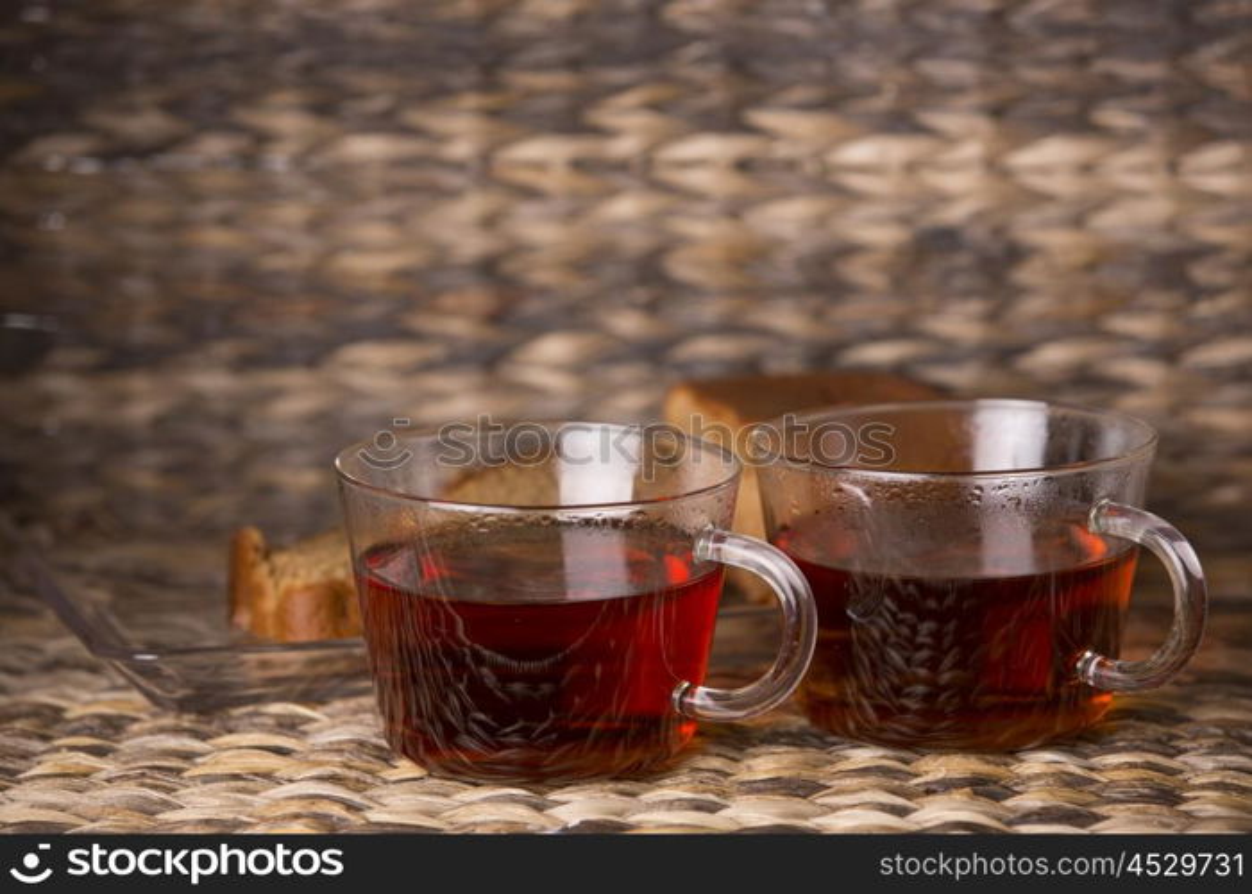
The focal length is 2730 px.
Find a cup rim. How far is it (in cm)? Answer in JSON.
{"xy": [544, 508], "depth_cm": 62.9}
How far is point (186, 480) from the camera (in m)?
0.872
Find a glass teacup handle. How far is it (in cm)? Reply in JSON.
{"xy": [791, 637], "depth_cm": 63.6}
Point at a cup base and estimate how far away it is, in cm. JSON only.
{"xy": [549, 759], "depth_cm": 63.6}
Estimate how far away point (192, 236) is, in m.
0.858
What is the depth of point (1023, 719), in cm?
65.7
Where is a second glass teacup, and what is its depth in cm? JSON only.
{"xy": [555, 594], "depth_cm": 63.1}
